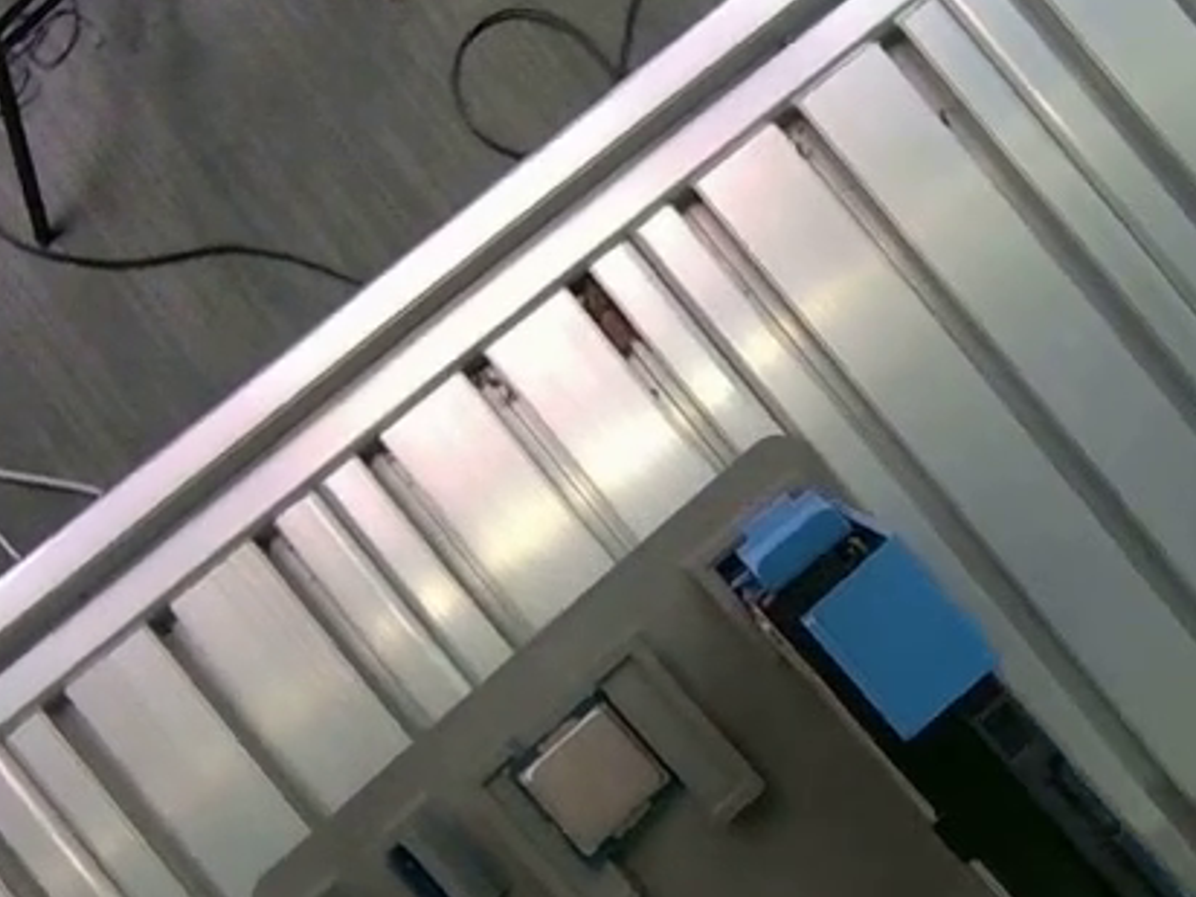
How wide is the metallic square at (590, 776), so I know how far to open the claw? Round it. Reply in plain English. Width-wise, the metallic square at (590, 776) comes in at 3 cm.
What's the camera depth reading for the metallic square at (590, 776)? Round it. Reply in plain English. The metallic square at (590, 776) has a depth from the camera of 32 cm.
